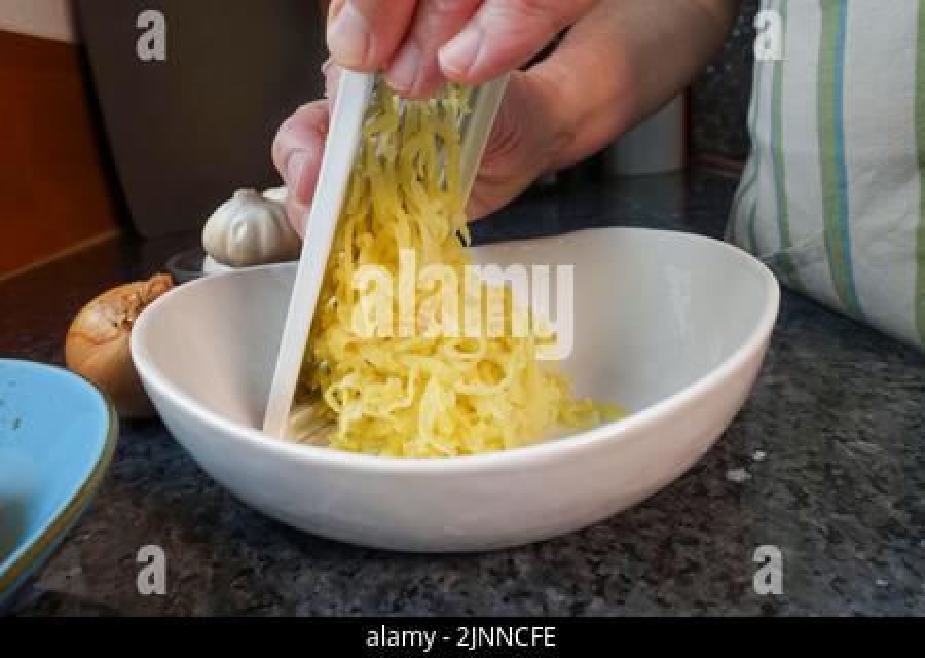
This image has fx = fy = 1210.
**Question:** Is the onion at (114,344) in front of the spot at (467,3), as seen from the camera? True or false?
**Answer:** False

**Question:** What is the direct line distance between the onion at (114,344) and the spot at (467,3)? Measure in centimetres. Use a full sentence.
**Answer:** The vector from the onion at (114,344) to the spot at (467,3) has a length of 21.1 centimeters.

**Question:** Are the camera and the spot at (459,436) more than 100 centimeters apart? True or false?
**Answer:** False

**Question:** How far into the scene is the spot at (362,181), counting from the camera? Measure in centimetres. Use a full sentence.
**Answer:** The spot at (362,181) is at a depth of 49.5 centimeters.

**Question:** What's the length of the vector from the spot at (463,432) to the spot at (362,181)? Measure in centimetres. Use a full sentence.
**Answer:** Measured in 3D, the distance from the spot at (463,432) to the spot at (362,181) is 11.2 centimeters.

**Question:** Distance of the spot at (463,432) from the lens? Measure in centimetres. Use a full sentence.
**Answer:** The depth at the spot at (463,432) is 46.7 centimeters.

